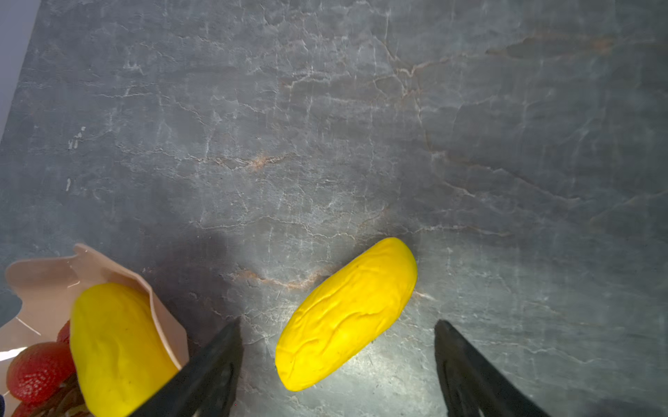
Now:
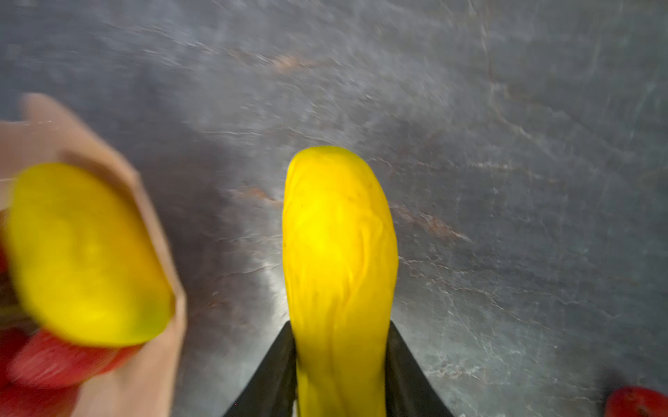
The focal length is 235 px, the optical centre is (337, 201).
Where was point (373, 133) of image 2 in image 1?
[336, 212]
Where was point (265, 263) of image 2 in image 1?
[264, 334]
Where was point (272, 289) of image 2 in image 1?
[272, 356]
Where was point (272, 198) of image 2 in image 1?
[263, 278]
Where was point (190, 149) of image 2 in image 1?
[196, 244]
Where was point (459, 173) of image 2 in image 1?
[414, 238]
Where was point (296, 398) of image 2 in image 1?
moved
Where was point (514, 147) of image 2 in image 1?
[461, 208]
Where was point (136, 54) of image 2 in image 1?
[149, 173]
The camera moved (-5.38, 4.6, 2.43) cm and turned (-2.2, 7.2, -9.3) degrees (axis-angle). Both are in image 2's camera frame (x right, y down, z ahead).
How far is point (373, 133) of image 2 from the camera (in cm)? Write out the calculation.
Same point in image 1: (336, 212)
Lens distortion: small
Without the rotation = (336, 212) rotated by (2.2, -7.2, 9.3) degrees = (305, 200)
Disparity in x = 305 - 373 = -68 px
Pixels from centre = 305 - 337 = -32 px
Depth = (focal length * move right - pixels from centre * move ahead) / disparity = (235 * (-5.38) - (-32) * 2.43) / (-68) = (-1264.3 - (-77.76)) / (-68) = -1186.54 / (-68) = 17.4 cm
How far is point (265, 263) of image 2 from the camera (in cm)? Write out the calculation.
Same point in image 1: (264, 334)
Lens distortion: small, but non-square pixels can throw off triangulation
Depth by eye ≈ 18.1 cm
